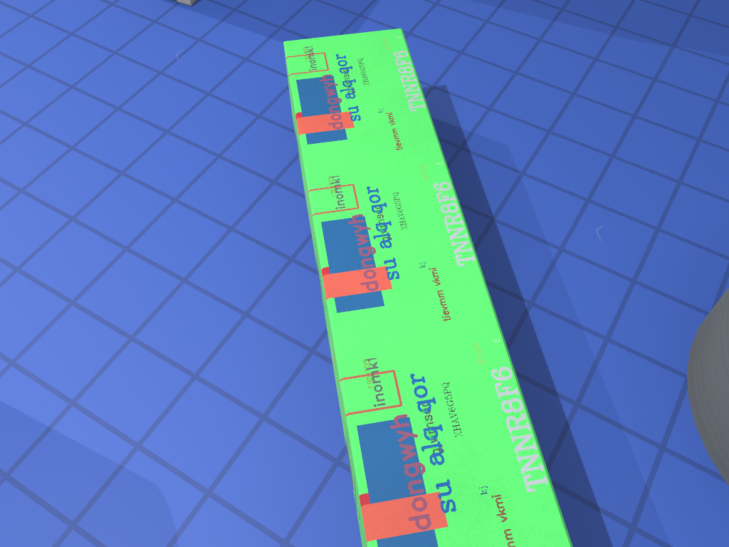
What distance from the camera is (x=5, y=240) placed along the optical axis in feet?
0.844

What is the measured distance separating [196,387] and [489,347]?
9.7 centimetres

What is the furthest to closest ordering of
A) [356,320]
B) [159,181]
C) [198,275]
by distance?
[159,181], [198,275], [356,320]

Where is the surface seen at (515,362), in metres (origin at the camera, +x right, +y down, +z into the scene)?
(0.050, 0.029, 0.227)

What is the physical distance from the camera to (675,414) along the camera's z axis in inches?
8.52

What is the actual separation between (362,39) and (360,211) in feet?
0.281

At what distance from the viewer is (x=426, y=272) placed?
0.200 meters

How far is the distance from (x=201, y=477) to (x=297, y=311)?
0.064m

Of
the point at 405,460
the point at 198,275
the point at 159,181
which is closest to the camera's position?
the point at 405,460

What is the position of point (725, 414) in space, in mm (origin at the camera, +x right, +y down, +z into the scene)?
(104, 41, 197)

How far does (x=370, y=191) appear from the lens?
0.218 m

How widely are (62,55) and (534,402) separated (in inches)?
10.29

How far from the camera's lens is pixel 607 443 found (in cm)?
21.1

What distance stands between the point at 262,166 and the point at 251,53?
72 mm

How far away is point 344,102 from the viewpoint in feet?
0.793

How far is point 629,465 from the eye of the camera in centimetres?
20.7

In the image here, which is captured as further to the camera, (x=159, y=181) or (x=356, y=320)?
(x=159, y=181)

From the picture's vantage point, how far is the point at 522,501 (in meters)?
0.162

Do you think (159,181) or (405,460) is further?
(159,181)

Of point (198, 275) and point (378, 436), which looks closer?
point (378, 436)

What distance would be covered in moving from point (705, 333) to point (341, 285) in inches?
4.66

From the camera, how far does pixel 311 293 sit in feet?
0.797

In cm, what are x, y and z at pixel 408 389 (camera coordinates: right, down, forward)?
(1.1, 3.0, 17.9)
